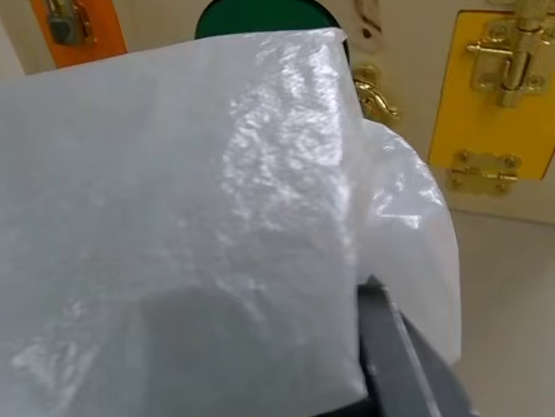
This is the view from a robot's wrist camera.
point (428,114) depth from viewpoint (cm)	20.7
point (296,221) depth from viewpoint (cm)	6.4
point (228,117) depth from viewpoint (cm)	8.1
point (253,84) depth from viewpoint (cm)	8.9
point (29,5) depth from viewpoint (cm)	21.0
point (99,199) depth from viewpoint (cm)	7.3
